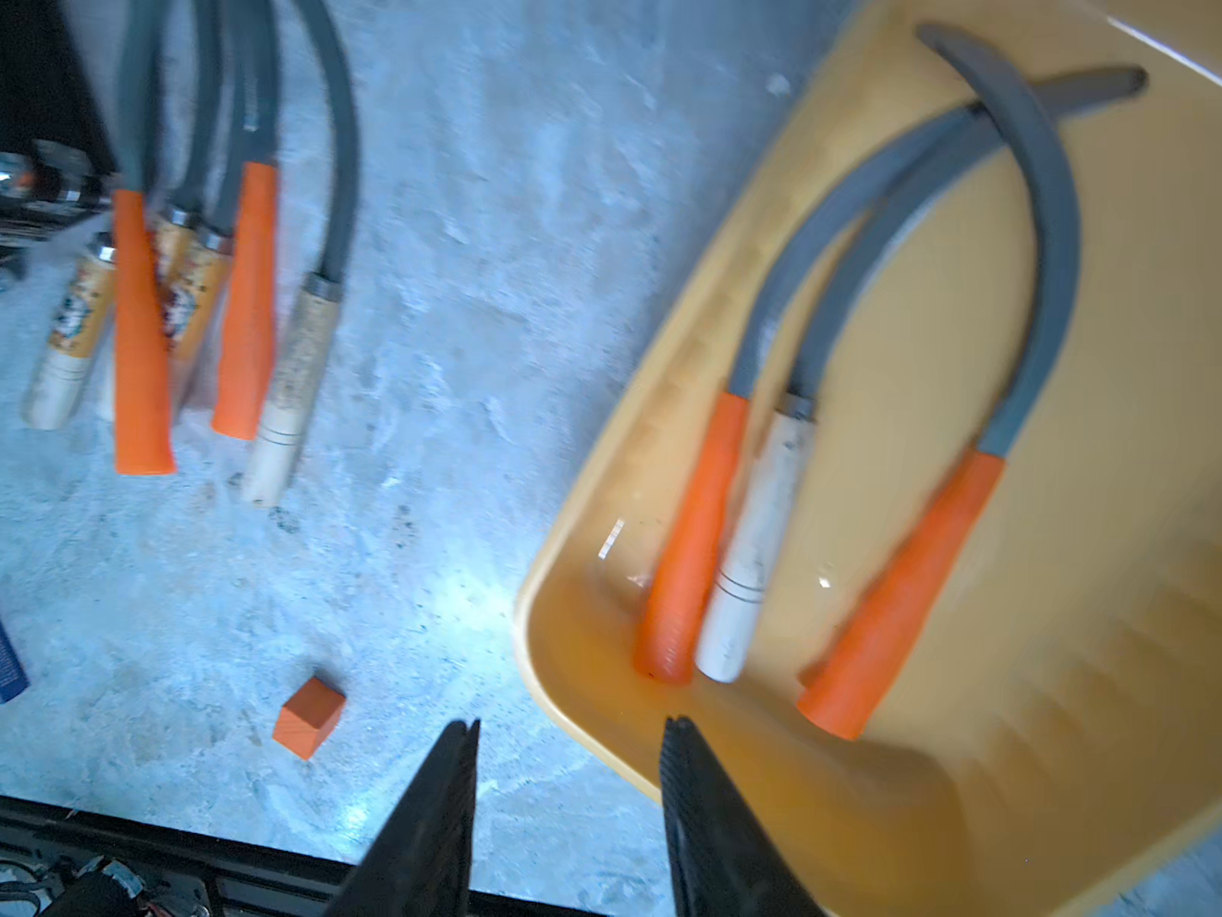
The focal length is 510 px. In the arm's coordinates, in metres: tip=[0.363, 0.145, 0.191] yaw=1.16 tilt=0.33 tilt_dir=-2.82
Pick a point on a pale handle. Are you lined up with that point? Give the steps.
Pale handle: at (756, 547)
Going straight down, the gripper lands at: (640, 479)
Error right in the picture ≈ 0.056 m
Error up in the picture ≈ -0.021 m
Picture right, in the arm's axes = (cos(yaw), sin(yaw)) = (cos(1.16), sin(1.16)) = (0.399, 0.917)
Picture up, in the arm's axes = (-sin(yaw), cos(yaw)) = (-0.917, 0.399)
Move = error right × picture right + error up × picture up = 0.056 × (0.399, 0.917) + (-0.021) × (-0.917, 0.399) = (0.042, 0.043) m
Target = tip + move = (0.363, 0.145) + (0.042, 0.043) = (0.405, 0.188) m
Distance to move = √(0.042² + 0.043²) = 0.060 m
Lined up (within 0.02 m)? 0.060 ≥ 0.02, so no
